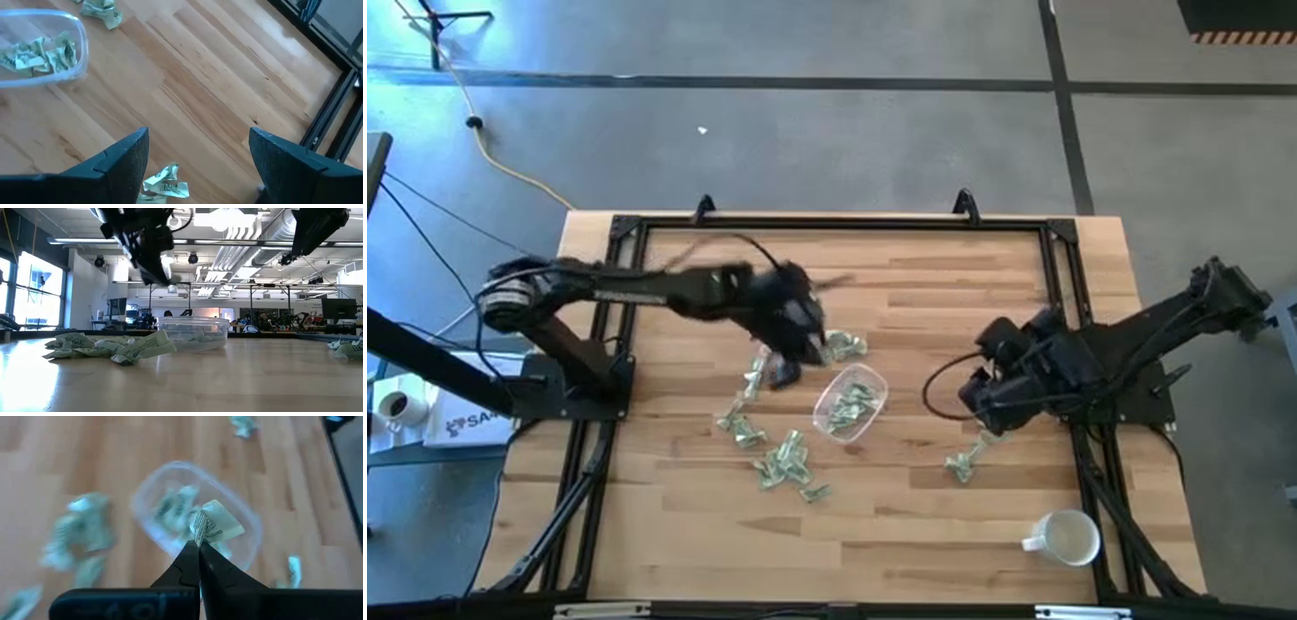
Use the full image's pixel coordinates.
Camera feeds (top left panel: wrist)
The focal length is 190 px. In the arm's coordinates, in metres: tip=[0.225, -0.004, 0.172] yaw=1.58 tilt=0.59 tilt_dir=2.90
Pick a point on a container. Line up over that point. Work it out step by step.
Container: at (39, 51)
Where the gripper would land: (172, 138)
Error right in the image ≈ -0.202 m
Error up in the image ≈ 0.126 m
Image right, in the arm's axes = (cos(yaw), sin(yaw)) = (cos(1.58), sin(1.58)) = (-0.009, 1.000)
Image up, in the arm's axes = (-sin(yaw), cos(yaw)) = (-1.000, -0.009)
Move = error right × image right + error up × image up = -0.202 × (-0.009, 1.000) + 0.126 × (-1.000, -0.009) = (-0.124, -0.203) m
Goal = tip + move = (0.225, -0.004) + (-0.124, -0.203) = (0.101, -0.207) m
Distance to move = √((-0.124)² + (-0.203)²) = 0.238 m
Lined up already (within 0.02 m)? 0.238 ≥ 0.02, so no
